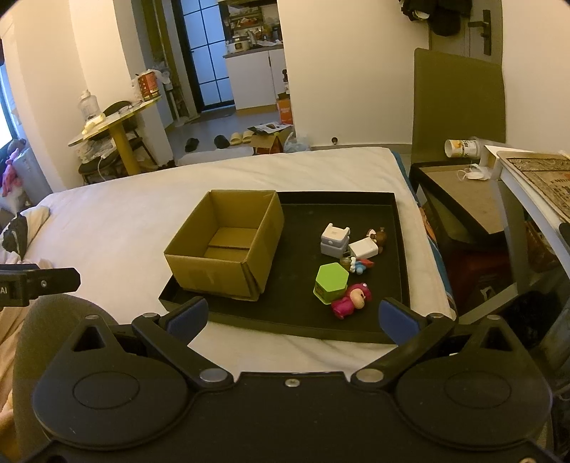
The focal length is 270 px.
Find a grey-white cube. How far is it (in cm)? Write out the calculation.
Position in the image: (335, 240)
Edges: (331, 256), (338, 227)
Span in the image = √((338 − 331)² + (256 − 227)²) = 30 px
Real span ≈ 5.2 cm
Depth = focal length × real span / span in the image = 270 × 5.2 / 30 = 46.8 cm
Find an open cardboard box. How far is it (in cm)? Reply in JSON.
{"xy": [228, 245], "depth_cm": 49.7}
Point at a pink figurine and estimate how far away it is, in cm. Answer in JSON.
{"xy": [351, 299], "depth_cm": 36.5}
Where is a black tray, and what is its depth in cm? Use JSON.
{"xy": [398, 249], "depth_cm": 45.3}
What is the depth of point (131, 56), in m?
1.294
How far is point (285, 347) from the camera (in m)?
0.356
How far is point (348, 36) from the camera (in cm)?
117.1
